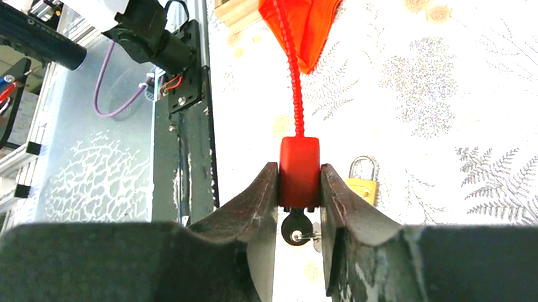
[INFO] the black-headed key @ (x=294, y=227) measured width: 14 mm.
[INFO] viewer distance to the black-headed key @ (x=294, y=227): 134 mm.
